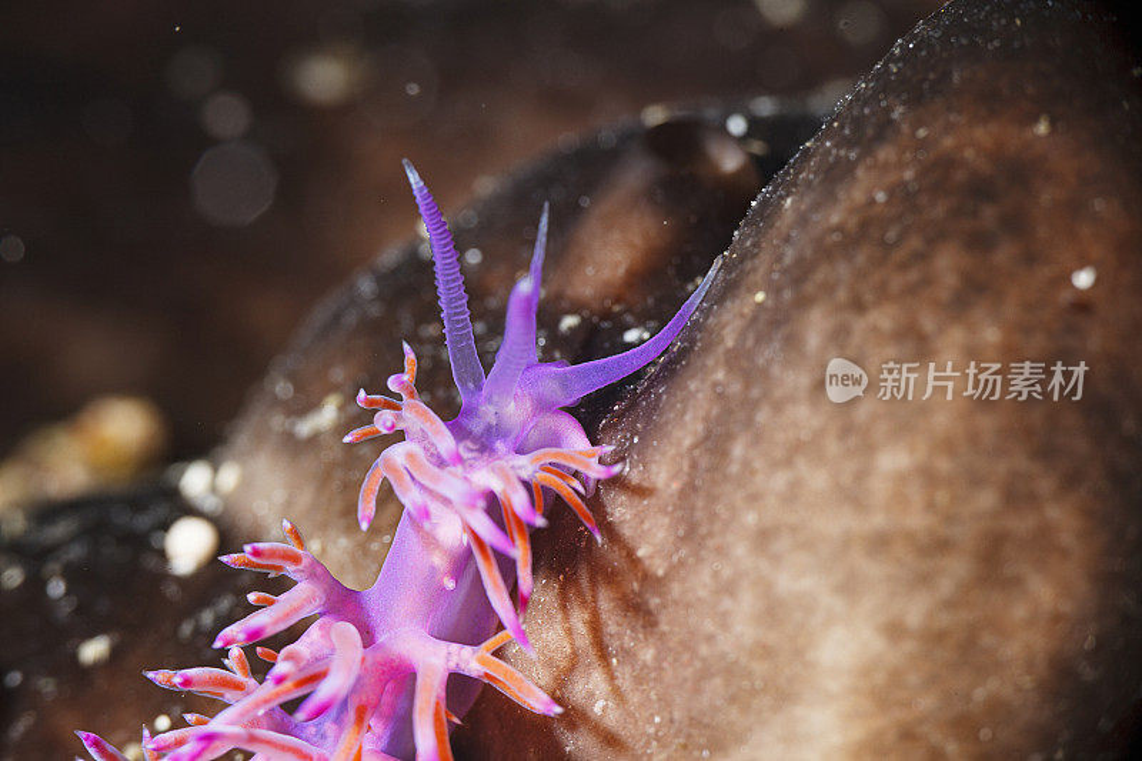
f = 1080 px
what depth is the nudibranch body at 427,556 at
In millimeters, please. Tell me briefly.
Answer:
The estimated depth of the nudibranch body at 427,556 from the camera is 28 millimeters.
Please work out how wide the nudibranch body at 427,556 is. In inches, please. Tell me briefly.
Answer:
A gripper closing on the nudibranch body at 427,556 needs an opening of about 0.3 inches.
